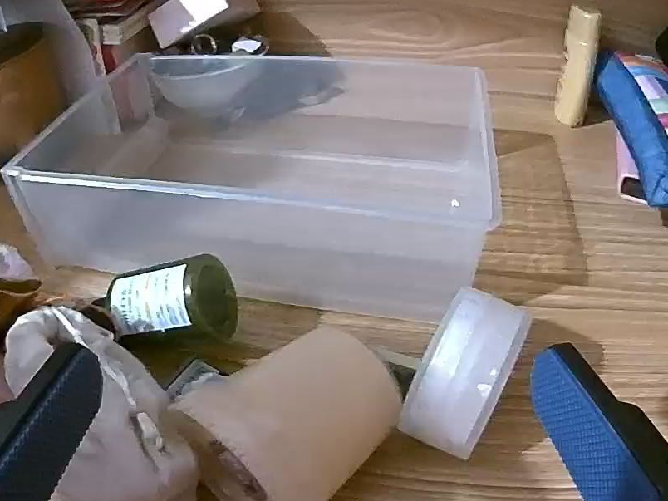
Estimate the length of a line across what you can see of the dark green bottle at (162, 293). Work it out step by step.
Physical span ≈ 3.8 cm
Edge pixels: (156, 265), (175, 346)
Span in pixels = √((175 − 156)² + (346 − 265)²) = 83 px
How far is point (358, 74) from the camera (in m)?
0.339
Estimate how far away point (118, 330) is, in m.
0.223
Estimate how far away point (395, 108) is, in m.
0.348
